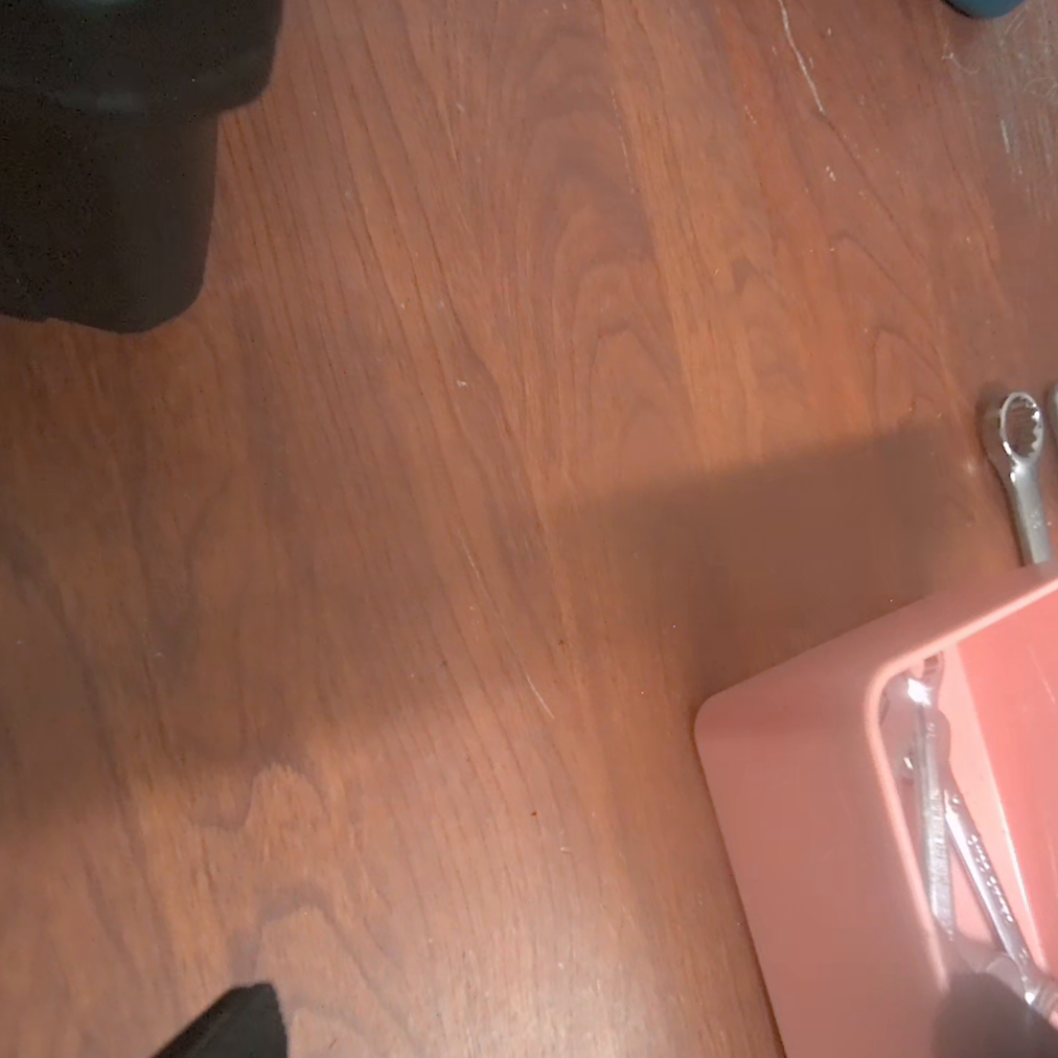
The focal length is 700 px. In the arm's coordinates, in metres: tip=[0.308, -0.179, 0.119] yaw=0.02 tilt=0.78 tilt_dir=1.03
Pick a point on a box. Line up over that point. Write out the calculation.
Box: pixel (801, 827)
Going straight down, the gripper lands at: (437, 859)
Error right in the image ~ 0.087 m
Error up in the image ~ 0.007 m
Image right, in the arm's axes = (cos(yaw), sin(yaw)) = (cos(0.02), sin(0.02)) = (1.000, 0.020)
Image up, in the arm's axes = (-sin(yaw), cos(yaw)) = (-0.020, 1.000)
Move = error right * image right + error up * image up = 0.087 * (1.000, 0.020) + 0.007 * (-0.020, 1.000) = (0.087, 0.009) m
Goal = tip + move = (0.308, -0.179) + (0.087, 0.009) = (0.395, -0.170) m
Length of the move = sqrt(0.087**2 + 0.009**2) = 0.087 m
Lined up before the move (within 0.02 m)? 0.087 >= 0.02, so no
